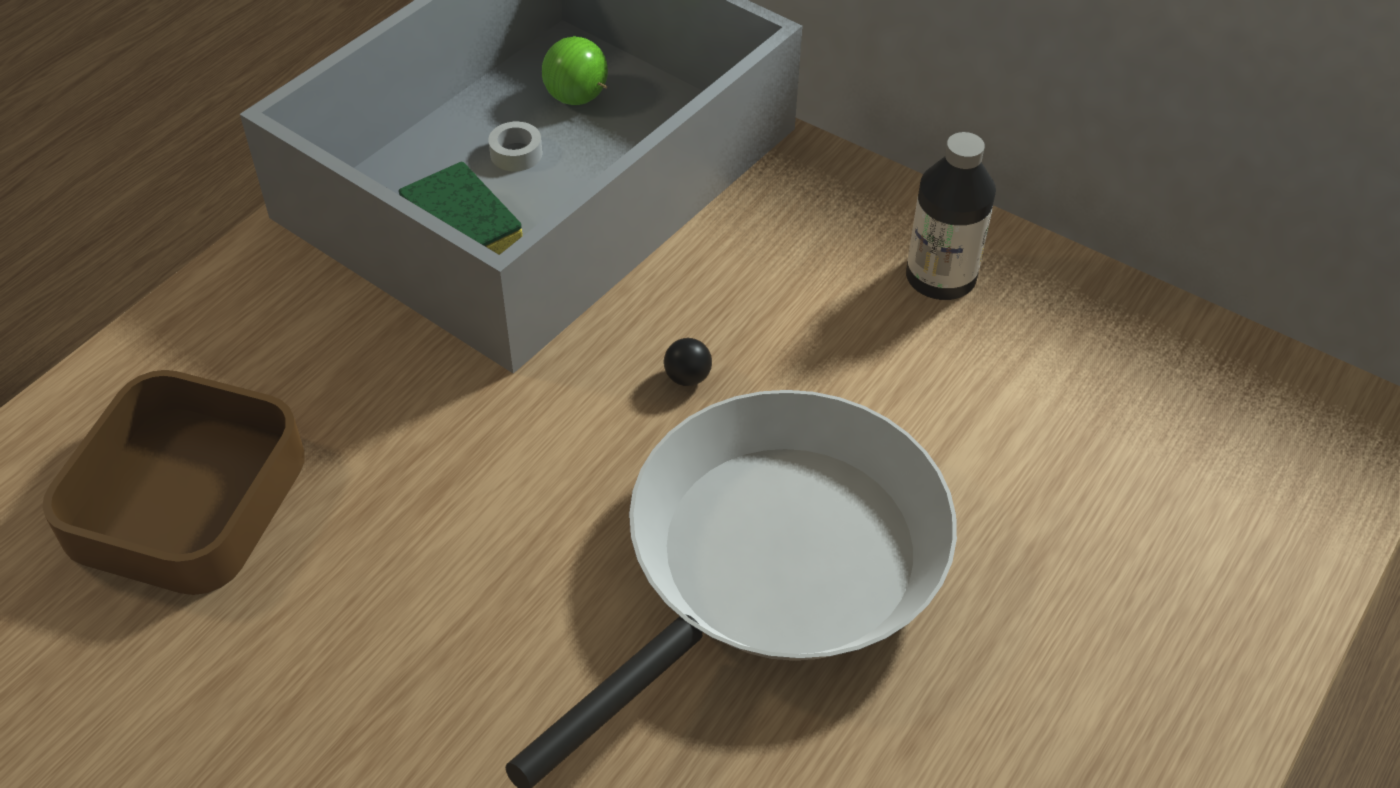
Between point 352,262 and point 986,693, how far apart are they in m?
0.652

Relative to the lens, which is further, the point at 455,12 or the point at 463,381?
the point at 455,12

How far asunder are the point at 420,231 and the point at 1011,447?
50.3 cm

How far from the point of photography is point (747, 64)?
1325 millimetres

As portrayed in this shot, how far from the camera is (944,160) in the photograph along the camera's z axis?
1.229m

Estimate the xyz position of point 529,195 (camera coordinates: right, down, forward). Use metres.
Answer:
(-0.157, -0.183, 1.384)

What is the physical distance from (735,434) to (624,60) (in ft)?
1.659

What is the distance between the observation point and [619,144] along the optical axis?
1432 mm

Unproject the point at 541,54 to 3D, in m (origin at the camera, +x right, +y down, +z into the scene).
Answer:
(-0.160, -0.343, 1.519)

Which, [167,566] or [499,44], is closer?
[167,566]

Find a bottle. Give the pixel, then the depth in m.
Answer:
[951,221], 1.238 m

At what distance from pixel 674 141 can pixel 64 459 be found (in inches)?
21.88

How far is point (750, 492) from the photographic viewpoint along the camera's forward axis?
3.830ft

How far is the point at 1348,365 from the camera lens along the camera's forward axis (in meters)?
1.264

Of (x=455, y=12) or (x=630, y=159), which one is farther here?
(x=455, y=12)

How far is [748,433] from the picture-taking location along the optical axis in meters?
1.186

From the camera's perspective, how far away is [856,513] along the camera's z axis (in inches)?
45.49

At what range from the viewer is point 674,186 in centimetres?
131.5
